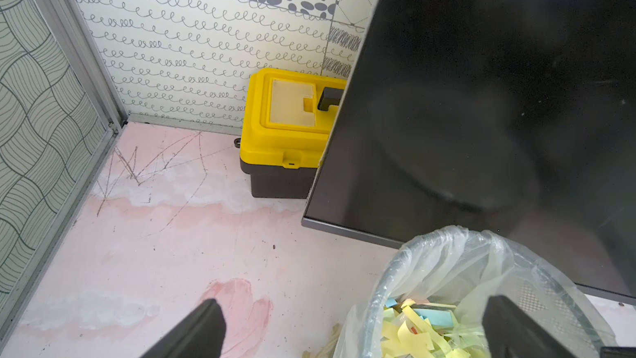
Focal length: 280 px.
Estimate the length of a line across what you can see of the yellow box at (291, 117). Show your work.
True span ≈ 16.2 cm
Edges: (284, 167), (299, 73)
Span in the image = sqrt((299 - 284)^2 + (167 - 73)^2) = 95 px
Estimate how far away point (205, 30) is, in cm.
46.5
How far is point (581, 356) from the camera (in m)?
0.247
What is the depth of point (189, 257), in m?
0.439
